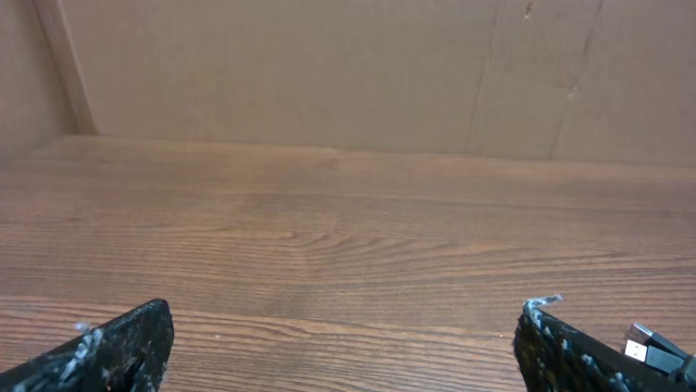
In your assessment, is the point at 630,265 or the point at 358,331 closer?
the point at 358,331

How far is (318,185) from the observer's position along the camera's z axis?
1.655 ft

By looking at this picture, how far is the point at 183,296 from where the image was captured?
1.050 ft

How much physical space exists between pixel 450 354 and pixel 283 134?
1.510 ft

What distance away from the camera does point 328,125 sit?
0.609 m

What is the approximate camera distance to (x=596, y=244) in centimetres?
40.1

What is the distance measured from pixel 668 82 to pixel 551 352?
67.2cm

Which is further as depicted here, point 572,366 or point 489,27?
point 489,27

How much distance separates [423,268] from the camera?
361 millimetres

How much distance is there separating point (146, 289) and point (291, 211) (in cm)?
17.9

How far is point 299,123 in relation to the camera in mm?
610

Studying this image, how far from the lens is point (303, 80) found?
0.573 m

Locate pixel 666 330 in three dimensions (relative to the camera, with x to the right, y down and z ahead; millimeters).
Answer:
(271, 115, 300)

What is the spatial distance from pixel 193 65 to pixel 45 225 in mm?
314

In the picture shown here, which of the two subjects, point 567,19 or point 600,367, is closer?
point 600,367

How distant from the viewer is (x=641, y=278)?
0.355m

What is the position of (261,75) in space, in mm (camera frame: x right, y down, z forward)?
(-143, -197, 575)

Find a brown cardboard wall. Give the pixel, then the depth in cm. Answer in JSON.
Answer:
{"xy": [348, 75], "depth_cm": 56.5}
